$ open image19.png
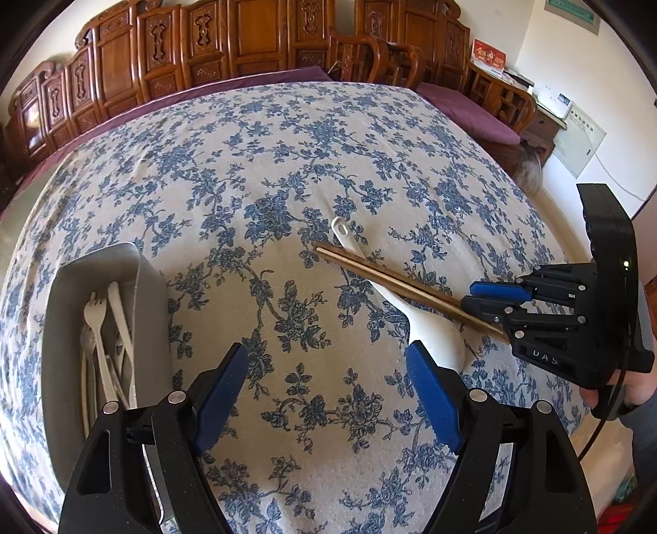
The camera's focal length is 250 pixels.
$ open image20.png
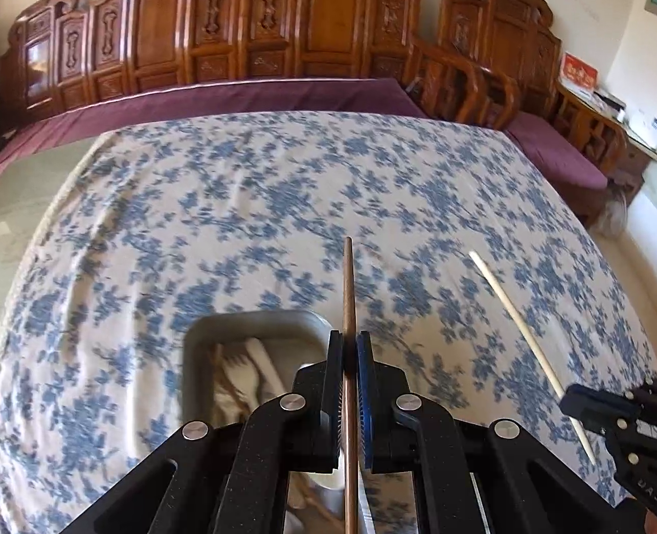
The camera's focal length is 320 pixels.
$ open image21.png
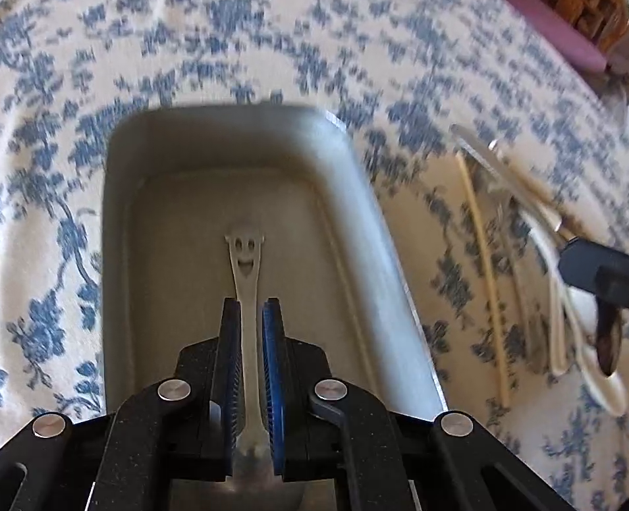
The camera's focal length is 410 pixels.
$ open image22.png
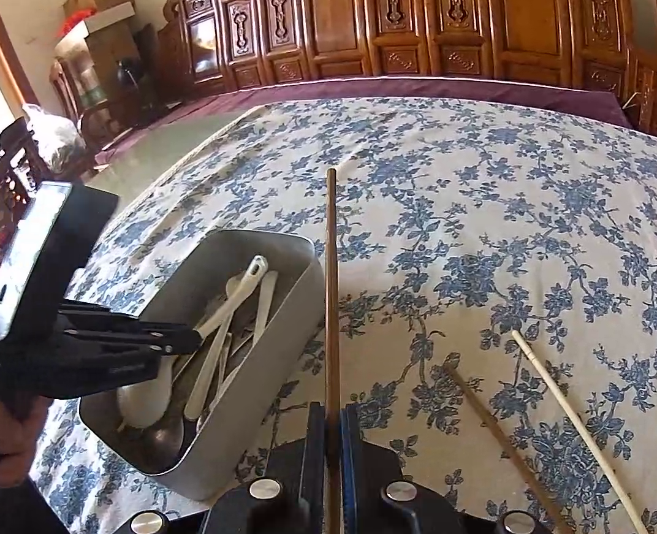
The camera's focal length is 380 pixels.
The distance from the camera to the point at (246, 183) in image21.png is 9.3 inches.
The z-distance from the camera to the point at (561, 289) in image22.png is 10.7 inches.
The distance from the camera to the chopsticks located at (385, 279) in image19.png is 8.2 inches.
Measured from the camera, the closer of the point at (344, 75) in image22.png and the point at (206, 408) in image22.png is the point at (206, 408) in image22.png.
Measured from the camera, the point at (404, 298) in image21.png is 6.6 inches away.
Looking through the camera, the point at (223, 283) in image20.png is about 12.9 inches away.
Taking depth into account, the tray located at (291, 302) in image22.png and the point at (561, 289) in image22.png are 8.6 inches apart.
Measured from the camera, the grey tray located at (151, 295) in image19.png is 6.1 inches away.
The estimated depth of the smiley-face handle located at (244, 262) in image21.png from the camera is 8.3 inches.
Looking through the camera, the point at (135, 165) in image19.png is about 11.2 inches away.
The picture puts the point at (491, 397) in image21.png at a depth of 8.3 inches.
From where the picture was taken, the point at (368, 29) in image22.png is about 46.7 inches away.
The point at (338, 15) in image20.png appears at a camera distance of 36.4 inches.
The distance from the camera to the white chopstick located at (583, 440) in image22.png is 7.1 inches.
